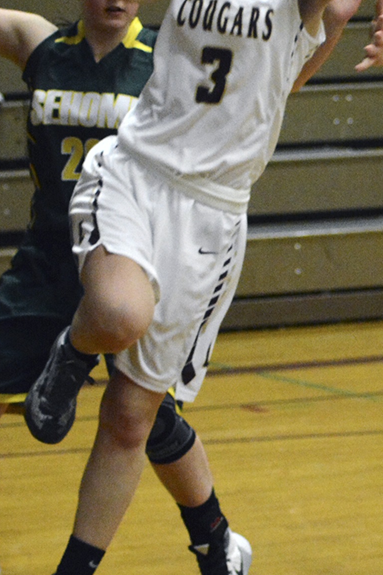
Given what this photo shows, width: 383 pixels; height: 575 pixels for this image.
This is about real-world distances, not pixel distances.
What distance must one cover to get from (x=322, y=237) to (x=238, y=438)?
3924 millimetres

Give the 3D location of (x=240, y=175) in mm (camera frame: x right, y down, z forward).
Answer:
(99, -226, 5206)

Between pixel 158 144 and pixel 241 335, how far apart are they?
284 inches

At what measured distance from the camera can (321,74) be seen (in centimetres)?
1421

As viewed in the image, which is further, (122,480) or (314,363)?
(314,363)

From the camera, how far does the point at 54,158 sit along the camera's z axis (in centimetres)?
608

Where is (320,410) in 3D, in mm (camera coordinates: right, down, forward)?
(476, 456, 9546)

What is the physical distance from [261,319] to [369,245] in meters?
0.71

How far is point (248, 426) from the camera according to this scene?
9.19 metres

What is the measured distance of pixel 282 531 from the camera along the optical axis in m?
6.97

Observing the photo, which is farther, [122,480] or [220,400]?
[220,400]

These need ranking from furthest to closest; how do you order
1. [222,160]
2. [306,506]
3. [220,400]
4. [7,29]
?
[220,400]
[306,506]
[7,29]
[222,160]

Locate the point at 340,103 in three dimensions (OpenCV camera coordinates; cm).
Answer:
(79, -98, 1364)

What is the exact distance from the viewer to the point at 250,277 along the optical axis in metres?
12.5

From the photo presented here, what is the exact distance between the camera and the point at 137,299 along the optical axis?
4821mm

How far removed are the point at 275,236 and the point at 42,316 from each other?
6687 mm

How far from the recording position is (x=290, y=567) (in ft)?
21.1

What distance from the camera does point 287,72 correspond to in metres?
5.19

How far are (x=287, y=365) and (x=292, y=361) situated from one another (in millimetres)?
166

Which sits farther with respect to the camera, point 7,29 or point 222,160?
point 7,29

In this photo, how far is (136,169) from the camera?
5171mm

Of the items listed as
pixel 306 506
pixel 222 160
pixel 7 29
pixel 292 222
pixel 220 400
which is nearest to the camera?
pixel 222 160

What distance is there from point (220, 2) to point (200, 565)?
1.43 metres
